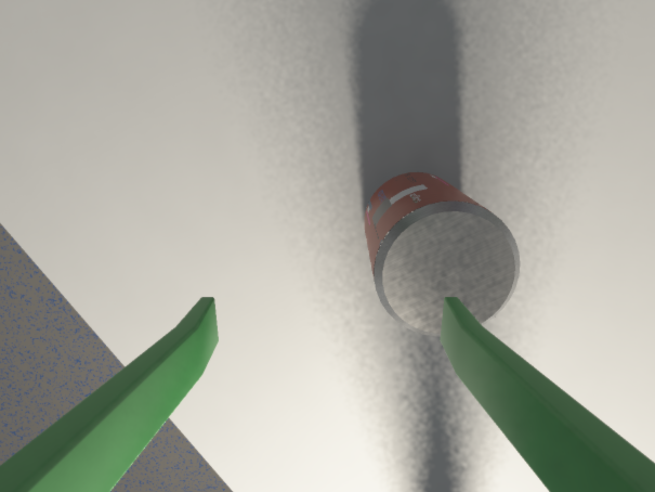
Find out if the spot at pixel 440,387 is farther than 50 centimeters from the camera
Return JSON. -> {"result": false}
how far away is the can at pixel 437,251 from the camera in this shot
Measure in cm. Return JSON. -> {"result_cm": 20}
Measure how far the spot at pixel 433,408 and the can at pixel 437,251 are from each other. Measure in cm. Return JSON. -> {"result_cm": 22}
